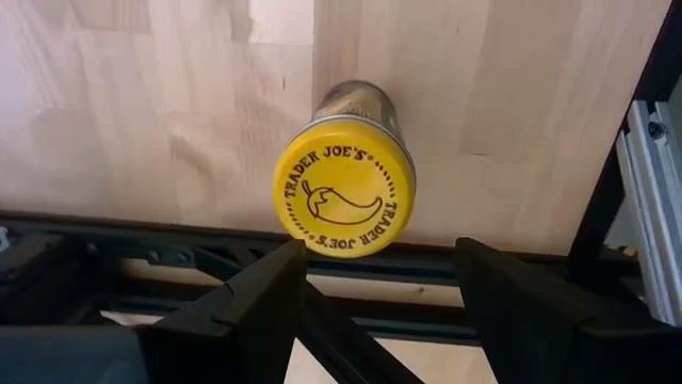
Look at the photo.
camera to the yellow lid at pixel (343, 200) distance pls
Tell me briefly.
Roughly 115 mm.

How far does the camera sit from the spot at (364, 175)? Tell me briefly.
Depth: 111 mm.

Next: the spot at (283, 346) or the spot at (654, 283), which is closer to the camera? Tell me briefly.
The spot at (283, 346), I think.

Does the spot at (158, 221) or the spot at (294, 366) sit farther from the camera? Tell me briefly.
My answer is the spot at (294, 366).

